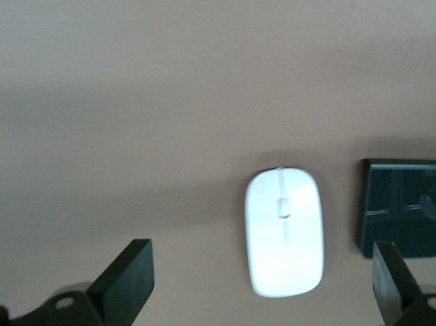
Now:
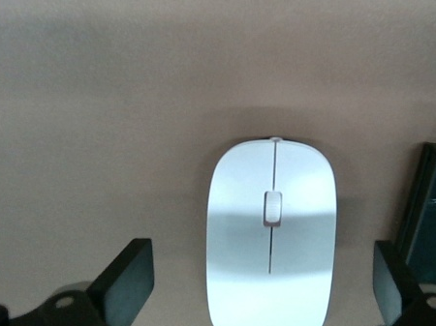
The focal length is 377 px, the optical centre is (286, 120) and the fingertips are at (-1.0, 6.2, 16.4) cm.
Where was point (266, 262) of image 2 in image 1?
[282, 240]
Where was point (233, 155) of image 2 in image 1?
[256, 180]
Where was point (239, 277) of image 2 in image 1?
[268, 252]
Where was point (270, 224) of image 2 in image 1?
[282, 217]
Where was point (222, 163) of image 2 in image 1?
[251, 186]
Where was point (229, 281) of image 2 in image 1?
[262, 255]
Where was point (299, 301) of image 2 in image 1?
[304, 263]
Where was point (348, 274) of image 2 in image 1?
[332, 247]
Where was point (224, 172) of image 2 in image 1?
[252, 191]
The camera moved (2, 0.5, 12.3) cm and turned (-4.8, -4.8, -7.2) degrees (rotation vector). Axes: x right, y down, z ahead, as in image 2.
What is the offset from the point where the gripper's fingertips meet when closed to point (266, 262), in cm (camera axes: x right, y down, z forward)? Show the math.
In image 1: (282, 240)
Lens distortion: small
Without the rotation = (282, 240) rotated by (4.8, 4.8, 7.2) degrees = (301, 207)
Disparity in y = 207 - 262 = -55 px
Pixels from centre = 207 - 120 = 87 px
Depth = (focal length * move down - pixels from centre * move ahead) / disparity = (377 * 0.5 - 87 * 12.3) / (-55) = (188.5 - 1070.1) / (-55) = -881.6 / (-55) = 16.0 cm
Right of the camera = (x - centre x) * depth / focal length = (266 - 286) * 16.0 / 377 = -0.8 cm
Down from the camera = (y - centre y) * depth / focal length = (262 - 120) * 16.0 / 377 = 6.0 cm
From the fingertips = (right, down, depth) - fingertips = (-0.8, 6.0, 16.0) - (-1.0, 6.2, 16.4) = (0.2, -0.2, -0.4) cm
Between the fingers? yes
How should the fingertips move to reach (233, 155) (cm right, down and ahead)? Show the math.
In image 1: (256, 180)
Lens distortion: small
Without the rotation = (256, 180) rotated by (4.8, 4.8, 7.2) degrees = (283, 146)
Disparity in x = 283 - 233 = 50 px
Pixels from centre = 283 - 286 = -3 px
Depth = (focal length * move right - pixels from centre * move ahead) / disparity = (377 * 2 - (-3) * 12.3) / 50 = (754 - (-36.9)) / 50 = 790.9 / 50 = 15.8 cm
Right of the camera = (x - centre x) * depth / focal length = (233 - 286) * 15.8 / 377 = -2.2 cm
Down from the camera = (y - centre y) * depth / focal length = (155 - 120) * 15.8 / 377 = 1.5 cm
From the fingertips = (right, down, depth) - fingertips = (-2.2, 1.5, 15.8) - (-1.0, 6.2, 16.4) = (-1.2, -4.7, -0.6) cm
Between the fingers? no
